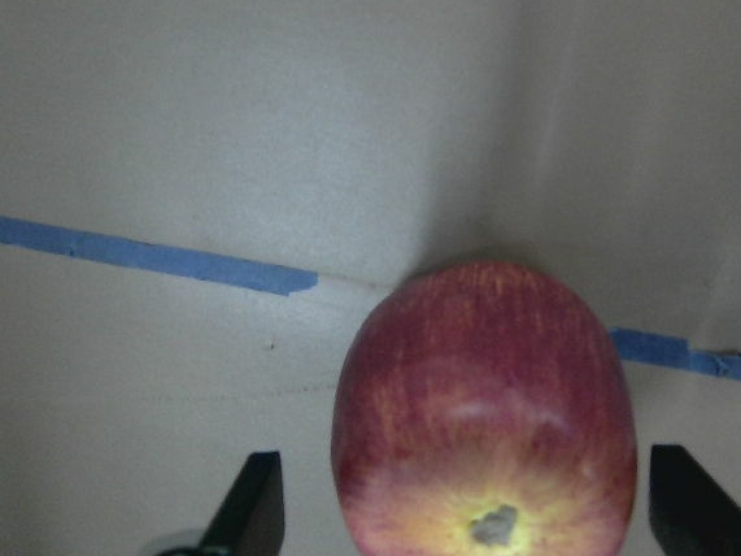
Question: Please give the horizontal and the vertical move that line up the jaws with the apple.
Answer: That's 0.1 centimetres to the right and 2.6 centimetres up.

